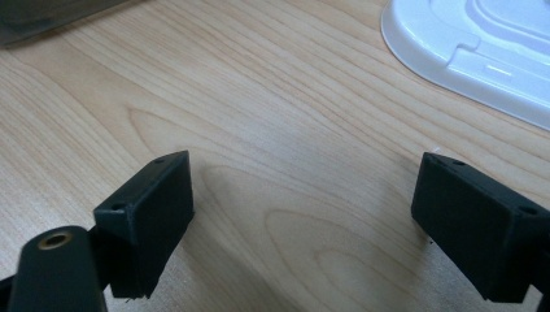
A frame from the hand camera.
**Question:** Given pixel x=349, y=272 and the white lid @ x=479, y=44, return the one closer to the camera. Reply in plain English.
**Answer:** In the depth comparison of pixel x=349, y=272 and the white lid @ x=479, y=44, the closer one is pixel x=349, y=272.

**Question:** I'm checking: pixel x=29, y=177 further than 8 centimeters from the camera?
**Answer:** yes

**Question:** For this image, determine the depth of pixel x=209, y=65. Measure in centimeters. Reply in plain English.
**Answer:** Along the camera's viewing axis, pixel x=209, y=65 is 13 centimeters out.

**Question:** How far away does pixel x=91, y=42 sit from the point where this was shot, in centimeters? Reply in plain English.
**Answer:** From where the picture was taken, pixel x=91, y=42 is about 14 centimeters away.

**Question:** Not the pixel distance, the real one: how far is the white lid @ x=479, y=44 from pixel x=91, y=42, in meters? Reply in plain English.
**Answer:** The distance from the white lid @ x=479, y=44 to pixel x=91, y=42 is 0.19 meters.

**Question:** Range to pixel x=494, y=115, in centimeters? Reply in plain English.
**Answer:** In this image, the depth of pixel x=494, y=115 is roughly 12 centimeters.

